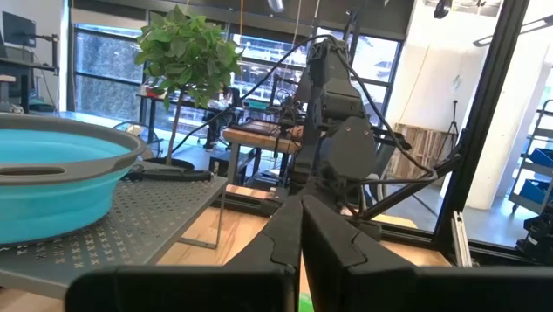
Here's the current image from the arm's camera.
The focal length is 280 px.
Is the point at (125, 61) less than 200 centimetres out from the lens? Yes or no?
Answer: No.
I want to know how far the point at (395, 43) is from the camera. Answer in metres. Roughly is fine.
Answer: About 4.26 metres.
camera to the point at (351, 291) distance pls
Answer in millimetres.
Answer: About 55 millimetres.
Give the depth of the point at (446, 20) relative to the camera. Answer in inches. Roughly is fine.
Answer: About 159 inches.
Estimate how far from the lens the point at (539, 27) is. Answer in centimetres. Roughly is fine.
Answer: About 328 centimetres.
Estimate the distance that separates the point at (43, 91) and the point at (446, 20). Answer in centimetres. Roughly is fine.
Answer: About 572 centimetres.
